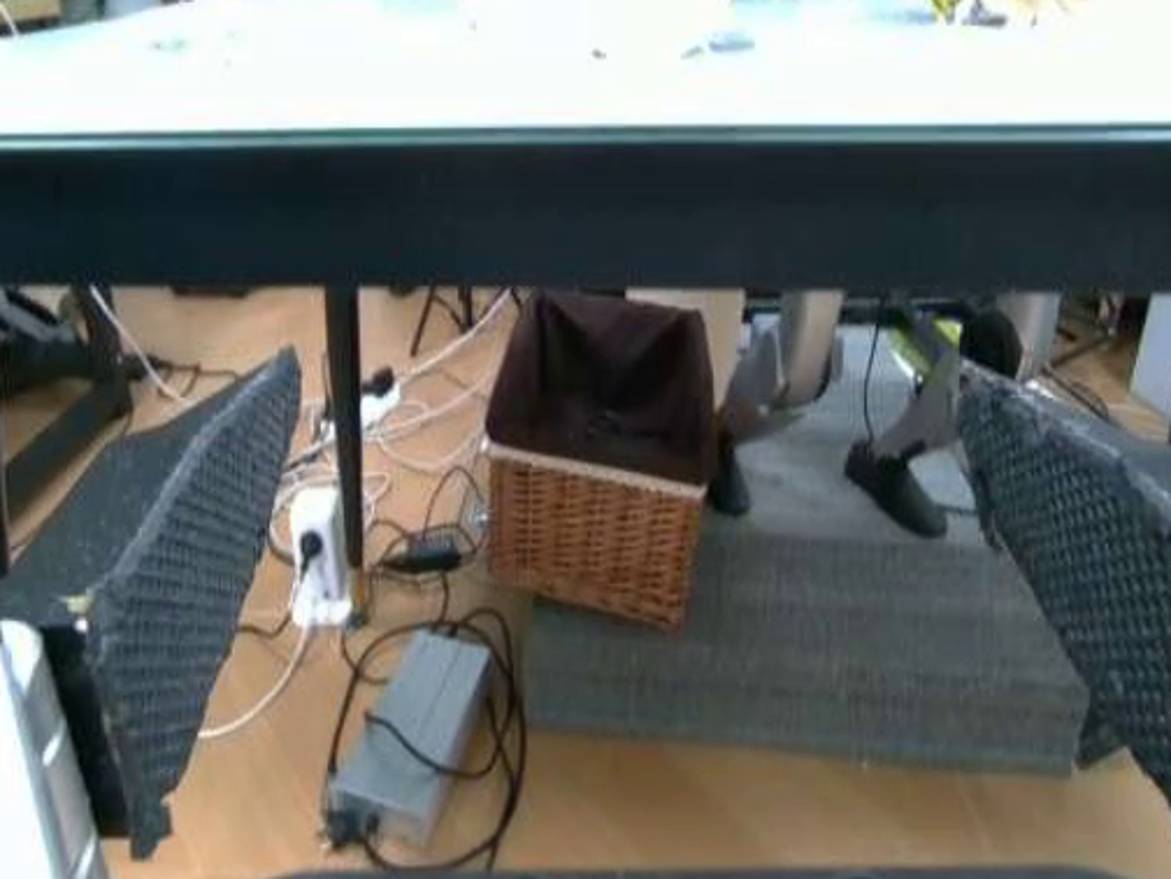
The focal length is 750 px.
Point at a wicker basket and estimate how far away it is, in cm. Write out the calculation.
Position in the image: (593, 536)
Edges: (491, 517), (691, 559)
Apparent size = sqrt((691 - 491)^2 + (559 - 517)^2) = 204 px
Real size ≈ 28.7 cm
Distance = focal length * real size / apparent size = 750 * 28.7 / 204 = 105.5 cm
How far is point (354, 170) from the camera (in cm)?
25.6
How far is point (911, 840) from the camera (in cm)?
95.9
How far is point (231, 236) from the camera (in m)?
0.27
